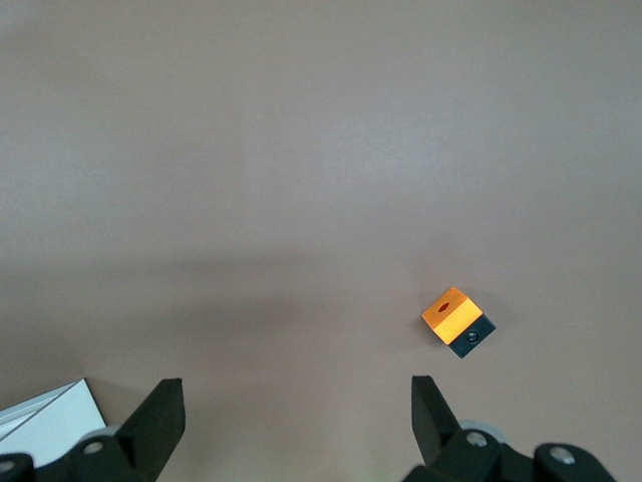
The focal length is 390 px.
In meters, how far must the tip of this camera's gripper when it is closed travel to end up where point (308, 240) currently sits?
0.476

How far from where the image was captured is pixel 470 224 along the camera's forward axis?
0.630 m

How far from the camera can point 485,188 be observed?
622mm

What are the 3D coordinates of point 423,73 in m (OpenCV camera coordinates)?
(0.156, -0.262, 0.600)

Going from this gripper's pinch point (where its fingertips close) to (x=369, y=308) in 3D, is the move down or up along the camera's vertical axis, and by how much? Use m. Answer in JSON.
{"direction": "down", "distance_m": 0.051}

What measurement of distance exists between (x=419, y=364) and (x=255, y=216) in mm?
372

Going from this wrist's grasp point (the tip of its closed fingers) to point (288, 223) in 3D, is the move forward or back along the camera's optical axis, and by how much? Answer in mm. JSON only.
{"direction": "forward", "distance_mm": 468}

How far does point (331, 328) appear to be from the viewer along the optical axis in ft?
2.144

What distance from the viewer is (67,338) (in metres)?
0.657

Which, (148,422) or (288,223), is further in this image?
(288,223)

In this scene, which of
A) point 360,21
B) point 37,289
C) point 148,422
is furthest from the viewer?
point 37,289

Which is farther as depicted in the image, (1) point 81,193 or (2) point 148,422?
(1) point 81,193

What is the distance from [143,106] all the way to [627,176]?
2.557 feet

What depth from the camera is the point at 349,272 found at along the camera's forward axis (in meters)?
0.641

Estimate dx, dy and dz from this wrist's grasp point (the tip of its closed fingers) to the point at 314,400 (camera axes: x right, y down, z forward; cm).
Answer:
(-0.5, 21.3, 50.7)

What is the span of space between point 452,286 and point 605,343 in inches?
11.14

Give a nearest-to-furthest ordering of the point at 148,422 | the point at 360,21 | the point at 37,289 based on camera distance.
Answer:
1. the point at 148,422
2. the point at 360,21
3. the point at 37,289

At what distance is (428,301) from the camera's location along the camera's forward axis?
0.646 meters

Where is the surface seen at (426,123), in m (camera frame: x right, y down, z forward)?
(0.163, -0.188, 0.610)

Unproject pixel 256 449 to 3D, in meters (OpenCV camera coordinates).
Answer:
(-0.119, 0.366, 0.683)

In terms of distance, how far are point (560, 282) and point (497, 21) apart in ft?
1.404

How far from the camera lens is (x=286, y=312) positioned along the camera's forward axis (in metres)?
0.651

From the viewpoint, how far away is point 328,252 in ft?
2.091

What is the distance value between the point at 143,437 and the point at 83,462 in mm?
20

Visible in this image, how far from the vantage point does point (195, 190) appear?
625mm

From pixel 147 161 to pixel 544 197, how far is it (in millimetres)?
641
